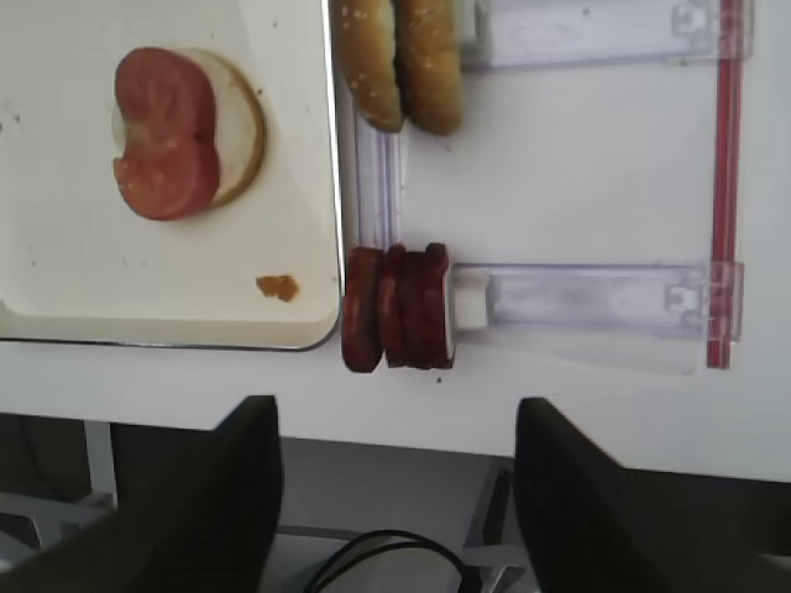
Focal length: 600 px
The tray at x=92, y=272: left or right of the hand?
left

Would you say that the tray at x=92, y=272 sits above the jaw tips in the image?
yes

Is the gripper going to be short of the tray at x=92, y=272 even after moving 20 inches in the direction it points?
no

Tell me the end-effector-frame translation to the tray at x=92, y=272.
left by 7.3 inches / down by 2.6 inches / forward by 9.6 inches

